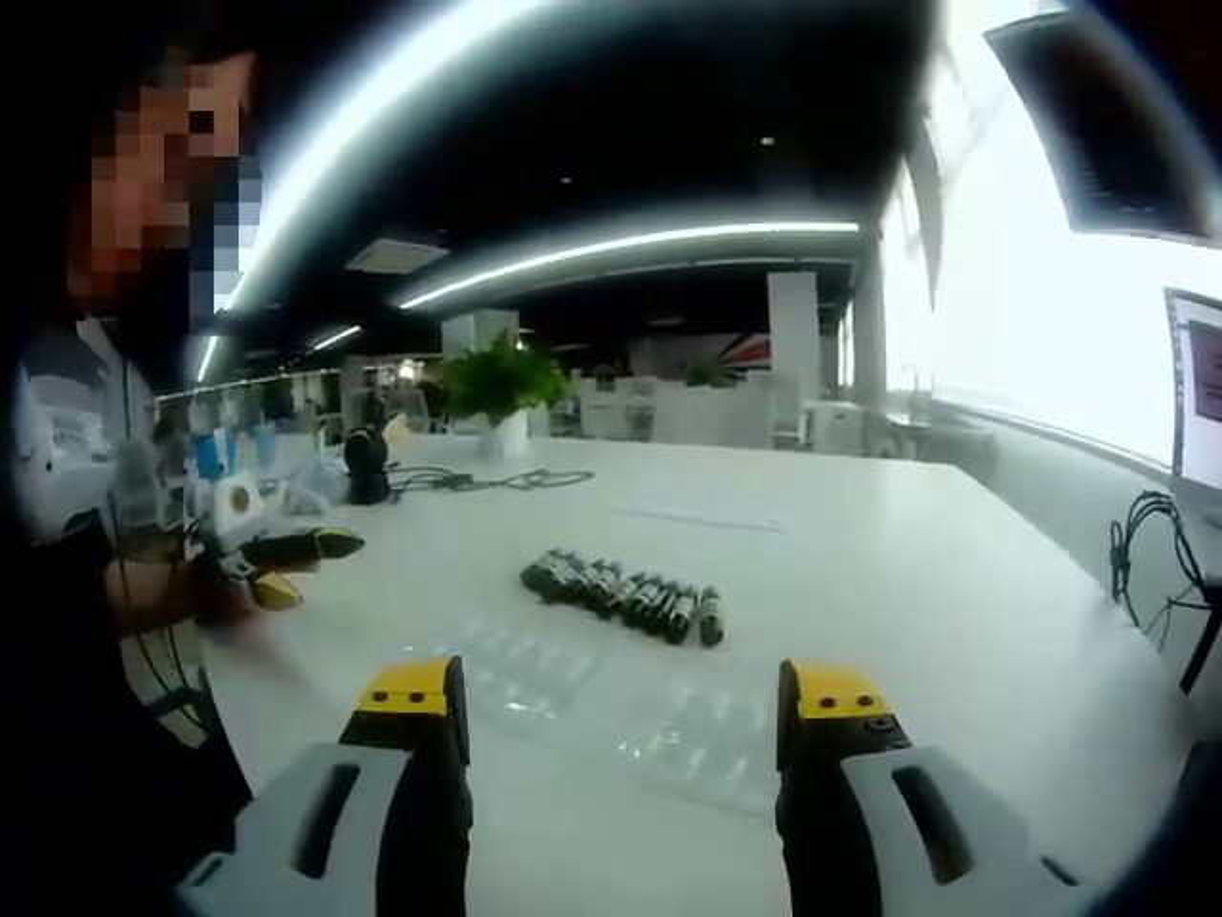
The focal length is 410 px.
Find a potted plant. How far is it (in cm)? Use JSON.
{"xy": [503, 381], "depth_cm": 96.0}
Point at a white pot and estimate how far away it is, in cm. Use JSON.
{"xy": [503, 440], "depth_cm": 104.0}
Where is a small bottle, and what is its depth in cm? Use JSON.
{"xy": [711, 600], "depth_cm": 32.8}
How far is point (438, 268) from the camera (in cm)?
412.2
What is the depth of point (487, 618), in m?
0.327
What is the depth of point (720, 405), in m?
1.424
